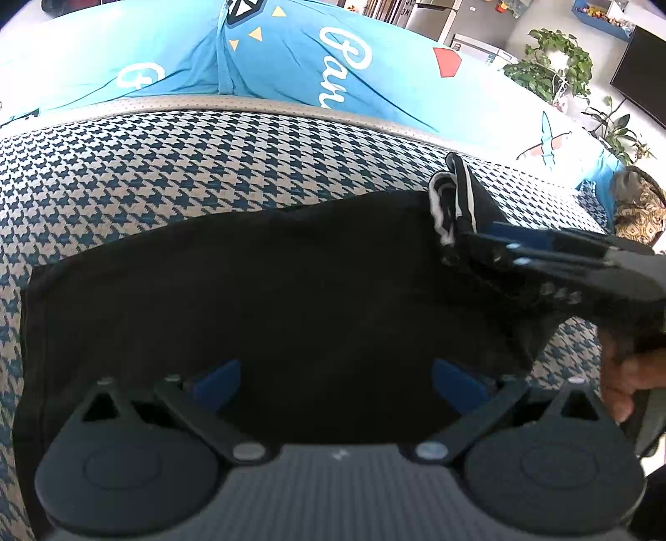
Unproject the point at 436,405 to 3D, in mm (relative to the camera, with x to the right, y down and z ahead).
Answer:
(59, 71, 172)

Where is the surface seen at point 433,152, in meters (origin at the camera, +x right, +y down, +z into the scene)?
(0.140, -0.200, 0.419)

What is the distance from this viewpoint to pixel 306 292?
0.192 m

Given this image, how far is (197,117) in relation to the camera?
31.4cm

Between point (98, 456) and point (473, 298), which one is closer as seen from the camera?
point (98, 456)

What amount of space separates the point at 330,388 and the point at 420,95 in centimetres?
46.6

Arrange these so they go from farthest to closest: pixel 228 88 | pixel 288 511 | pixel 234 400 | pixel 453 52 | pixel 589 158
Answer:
pixel 589 158
pixel 453 52
pixel 228 88
pixel 234 400
pixel 288 511

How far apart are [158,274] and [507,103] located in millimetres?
624

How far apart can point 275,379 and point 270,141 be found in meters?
0.263

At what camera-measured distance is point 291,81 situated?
1.200 ft

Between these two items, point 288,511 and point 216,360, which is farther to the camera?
point 216,360

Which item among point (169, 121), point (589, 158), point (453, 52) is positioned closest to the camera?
point (169, 121)

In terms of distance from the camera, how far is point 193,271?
6.96 inches

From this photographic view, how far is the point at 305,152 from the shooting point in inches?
12.32

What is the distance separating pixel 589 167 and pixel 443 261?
74.8 cm

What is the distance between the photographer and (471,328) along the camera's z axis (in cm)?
21.3

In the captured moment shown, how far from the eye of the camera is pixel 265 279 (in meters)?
0.189

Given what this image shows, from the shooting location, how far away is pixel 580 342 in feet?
0.840

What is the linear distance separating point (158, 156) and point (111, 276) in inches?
6.25

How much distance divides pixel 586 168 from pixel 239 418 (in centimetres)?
91.2

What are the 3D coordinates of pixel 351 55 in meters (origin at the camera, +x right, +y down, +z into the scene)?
(0.018, -0.338, 0.360)

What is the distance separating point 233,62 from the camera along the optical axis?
321 millimetres

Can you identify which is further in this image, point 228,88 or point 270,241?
point 228,88
